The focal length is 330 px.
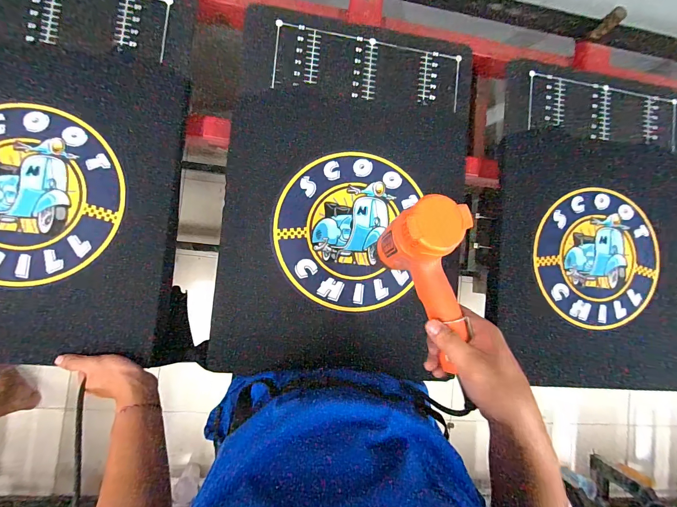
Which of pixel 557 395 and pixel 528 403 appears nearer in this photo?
pixel 528 403

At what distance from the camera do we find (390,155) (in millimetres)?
569

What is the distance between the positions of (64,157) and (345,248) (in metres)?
0.443

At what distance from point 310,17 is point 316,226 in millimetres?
363

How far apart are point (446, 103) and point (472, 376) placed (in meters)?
0.480

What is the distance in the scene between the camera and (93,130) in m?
0.491

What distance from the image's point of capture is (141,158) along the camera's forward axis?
19.70 inches

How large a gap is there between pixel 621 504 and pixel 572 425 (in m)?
0.374

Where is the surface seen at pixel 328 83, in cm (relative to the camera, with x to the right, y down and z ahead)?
(-1.6, -28.8, 54.8)

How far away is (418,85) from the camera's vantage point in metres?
0.576

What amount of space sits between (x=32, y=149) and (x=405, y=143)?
1.894ft

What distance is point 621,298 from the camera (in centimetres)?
63.1

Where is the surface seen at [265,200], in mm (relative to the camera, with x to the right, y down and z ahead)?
(-117, -86, 526)

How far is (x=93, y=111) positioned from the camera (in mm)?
491

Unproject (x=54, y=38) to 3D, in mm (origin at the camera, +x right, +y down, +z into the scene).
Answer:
(-432, -327, 494)

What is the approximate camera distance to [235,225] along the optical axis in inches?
20.28

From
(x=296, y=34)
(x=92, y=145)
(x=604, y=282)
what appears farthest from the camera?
(x=604, y=282)

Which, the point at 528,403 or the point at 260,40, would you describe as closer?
the point at 528,403

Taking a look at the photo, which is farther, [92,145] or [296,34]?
[296,34]

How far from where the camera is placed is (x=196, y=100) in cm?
54.4

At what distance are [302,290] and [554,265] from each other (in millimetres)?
467

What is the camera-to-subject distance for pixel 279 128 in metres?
0.532

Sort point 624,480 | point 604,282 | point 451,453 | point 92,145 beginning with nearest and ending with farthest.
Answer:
point 451,453 < point 92,145 < point 604,282 < point 624,480
